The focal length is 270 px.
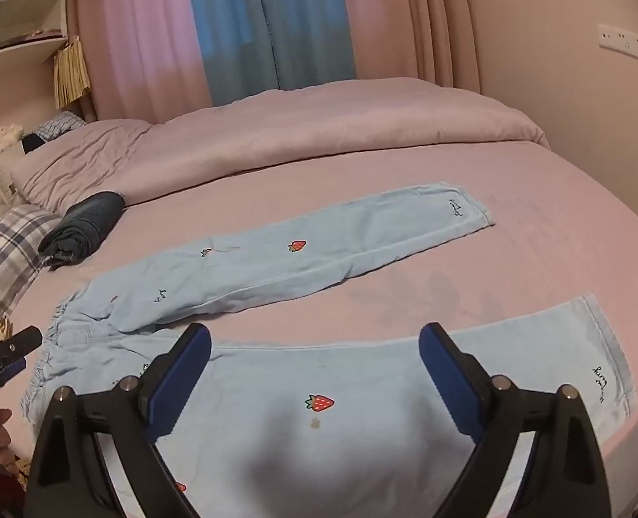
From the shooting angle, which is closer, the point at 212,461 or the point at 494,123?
the point at 212,461

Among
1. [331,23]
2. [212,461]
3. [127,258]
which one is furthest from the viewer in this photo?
[331,23]

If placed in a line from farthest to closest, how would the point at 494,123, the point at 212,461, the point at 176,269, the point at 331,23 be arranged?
the point at 331,23 > the point at 494,123 > the point at 176,269 > the point at 212,461

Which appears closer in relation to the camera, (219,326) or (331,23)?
(219,326)

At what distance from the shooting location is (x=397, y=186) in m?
0.41

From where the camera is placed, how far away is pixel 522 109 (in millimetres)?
811

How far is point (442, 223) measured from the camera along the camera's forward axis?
310 mm

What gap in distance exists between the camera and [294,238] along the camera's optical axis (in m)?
0.32

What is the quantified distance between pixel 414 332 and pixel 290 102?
848mm

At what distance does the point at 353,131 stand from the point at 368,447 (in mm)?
544

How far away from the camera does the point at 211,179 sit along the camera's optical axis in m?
0.56

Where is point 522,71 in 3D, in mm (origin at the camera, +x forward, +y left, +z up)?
(700, -856, 779)

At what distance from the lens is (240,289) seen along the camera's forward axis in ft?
0.86

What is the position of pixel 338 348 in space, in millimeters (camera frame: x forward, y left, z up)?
(214, -16, -73)

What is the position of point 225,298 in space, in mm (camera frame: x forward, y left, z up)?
(256, 91, -39)

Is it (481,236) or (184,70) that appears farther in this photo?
(184,70)

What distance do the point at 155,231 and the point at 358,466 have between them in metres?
0.48

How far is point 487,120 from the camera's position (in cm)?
50.9

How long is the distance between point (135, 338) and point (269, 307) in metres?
0.16

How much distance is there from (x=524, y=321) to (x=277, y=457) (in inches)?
8.96

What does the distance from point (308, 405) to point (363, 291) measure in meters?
0.12

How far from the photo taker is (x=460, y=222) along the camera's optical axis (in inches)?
12.11

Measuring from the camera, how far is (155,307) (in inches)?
10.09
